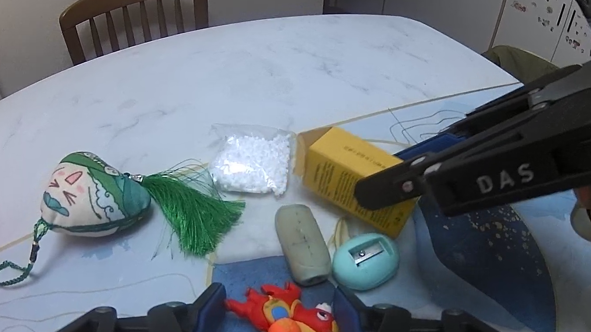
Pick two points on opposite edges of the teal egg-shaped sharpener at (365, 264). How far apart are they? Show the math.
True span ≈ 3.0 cm
Opposite edges: (359, 235), (371, 289)
Apparent span = √((371 − 359)² + (289 − 235)²) = 55 px
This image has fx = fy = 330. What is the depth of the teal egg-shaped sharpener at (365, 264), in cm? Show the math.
Distance = focal length × true span ÷ apparent span = 330 × 3.0 ÷ 55 = 18.0 cm
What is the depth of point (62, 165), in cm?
17.9
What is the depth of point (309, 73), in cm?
33.6
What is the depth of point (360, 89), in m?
0.319
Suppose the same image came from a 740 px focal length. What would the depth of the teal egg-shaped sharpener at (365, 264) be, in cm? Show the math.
Distance = focal length × true span ÷ apparent span = 740 × 3.0 ÷ 55 = 40.4 cm
